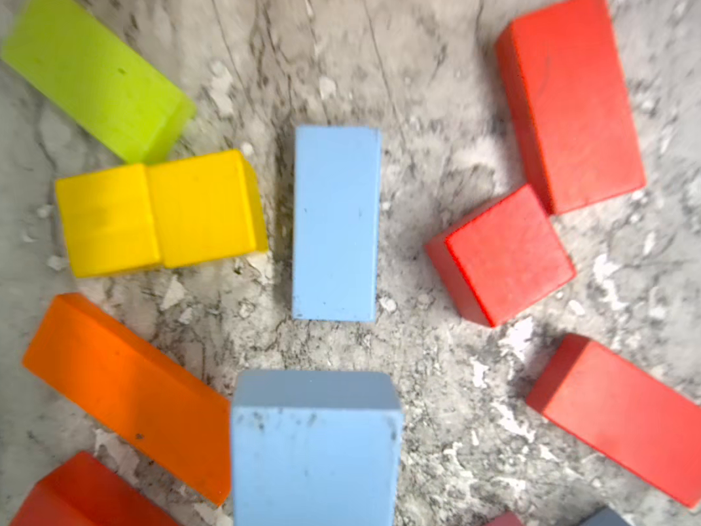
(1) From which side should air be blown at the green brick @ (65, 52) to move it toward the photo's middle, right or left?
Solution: left
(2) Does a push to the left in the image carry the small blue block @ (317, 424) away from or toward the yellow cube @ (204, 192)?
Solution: toward
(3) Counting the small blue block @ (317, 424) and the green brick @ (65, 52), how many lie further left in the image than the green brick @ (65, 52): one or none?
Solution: none
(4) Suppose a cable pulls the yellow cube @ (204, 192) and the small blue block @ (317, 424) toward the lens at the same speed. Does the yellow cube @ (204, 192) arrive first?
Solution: no
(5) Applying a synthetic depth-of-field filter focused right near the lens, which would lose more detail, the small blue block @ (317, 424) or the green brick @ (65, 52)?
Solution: the green brick
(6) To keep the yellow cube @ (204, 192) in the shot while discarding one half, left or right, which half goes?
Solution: right
